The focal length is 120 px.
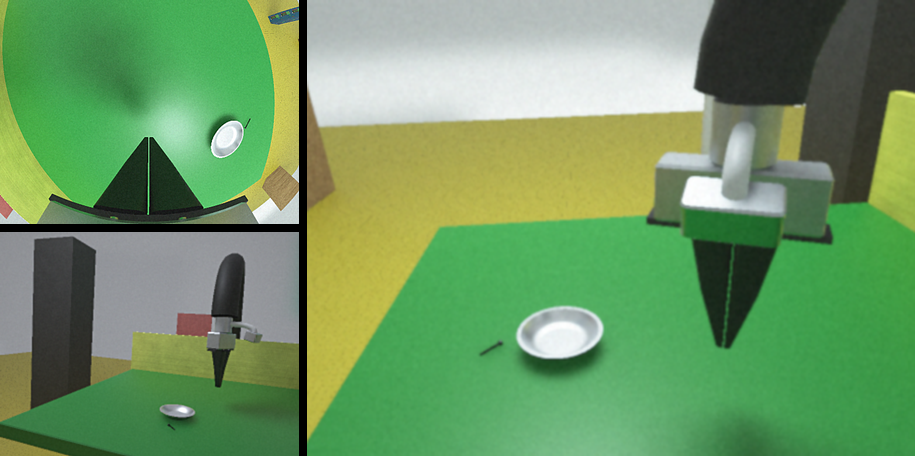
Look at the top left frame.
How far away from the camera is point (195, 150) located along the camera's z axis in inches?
8.43

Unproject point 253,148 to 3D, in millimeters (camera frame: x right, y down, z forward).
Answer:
(280, 100, 224)

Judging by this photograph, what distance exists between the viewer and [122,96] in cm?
18.3

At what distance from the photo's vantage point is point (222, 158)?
0.224m

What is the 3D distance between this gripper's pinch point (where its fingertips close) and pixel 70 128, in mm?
163

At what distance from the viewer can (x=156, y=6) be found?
0.465ft

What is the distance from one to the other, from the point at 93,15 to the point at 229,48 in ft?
0.813

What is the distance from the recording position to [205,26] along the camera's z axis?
15.1 centimetres

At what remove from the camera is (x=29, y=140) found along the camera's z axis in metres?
0.208

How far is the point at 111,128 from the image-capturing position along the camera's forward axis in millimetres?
198

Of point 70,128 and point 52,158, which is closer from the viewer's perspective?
point 70,128

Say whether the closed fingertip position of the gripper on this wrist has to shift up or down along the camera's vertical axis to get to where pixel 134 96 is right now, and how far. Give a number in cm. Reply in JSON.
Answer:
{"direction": "up", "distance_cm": 6.1}

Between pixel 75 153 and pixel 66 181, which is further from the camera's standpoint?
pixel 66 181

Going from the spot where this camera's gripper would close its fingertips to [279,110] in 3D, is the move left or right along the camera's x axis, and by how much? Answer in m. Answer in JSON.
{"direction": "right", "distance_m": 1.634}

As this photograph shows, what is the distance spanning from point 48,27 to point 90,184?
0.379 meters

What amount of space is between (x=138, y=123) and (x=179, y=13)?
0.662 feet

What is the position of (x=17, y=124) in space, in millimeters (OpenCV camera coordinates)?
(-389, 35, 194)

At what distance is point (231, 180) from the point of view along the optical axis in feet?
0.825

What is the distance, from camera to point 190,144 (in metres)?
0.210

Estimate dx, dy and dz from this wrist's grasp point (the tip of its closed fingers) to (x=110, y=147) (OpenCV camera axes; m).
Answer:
(-0.072, 0.029, 0.061)

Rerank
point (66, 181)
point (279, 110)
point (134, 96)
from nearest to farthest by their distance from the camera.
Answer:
point (134, 96) → point (66, 181) → point (279, 110)

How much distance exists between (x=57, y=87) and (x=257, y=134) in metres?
0.466

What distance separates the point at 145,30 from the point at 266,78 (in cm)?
28.4

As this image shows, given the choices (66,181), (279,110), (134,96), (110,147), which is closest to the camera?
(134,96)

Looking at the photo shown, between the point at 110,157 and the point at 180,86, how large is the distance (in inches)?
7.31

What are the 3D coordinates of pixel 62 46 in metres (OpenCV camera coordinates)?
(-0.161, -0.121, 0.154)

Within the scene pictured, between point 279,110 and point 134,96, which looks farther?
point 279,110
